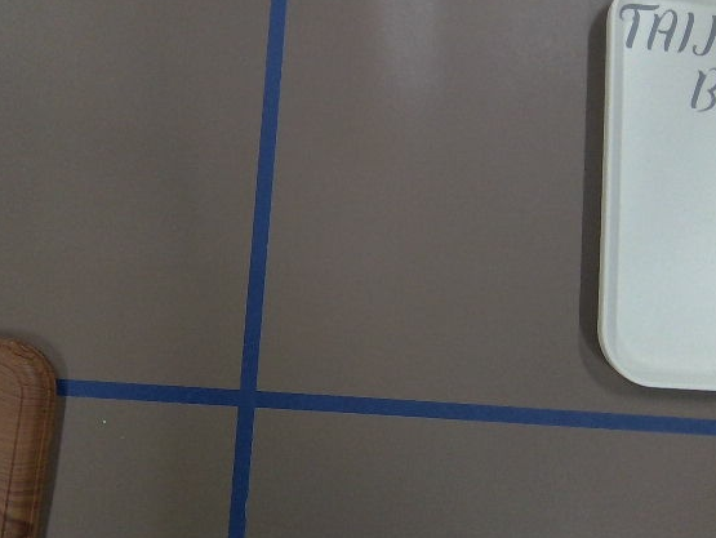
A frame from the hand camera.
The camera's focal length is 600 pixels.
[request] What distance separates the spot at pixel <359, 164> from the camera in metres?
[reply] 0.381
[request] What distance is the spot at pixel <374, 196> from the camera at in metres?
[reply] 0.380
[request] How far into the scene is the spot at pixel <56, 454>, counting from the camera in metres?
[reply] 0.350
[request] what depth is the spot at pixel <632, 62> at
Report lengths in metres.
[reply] 0.400
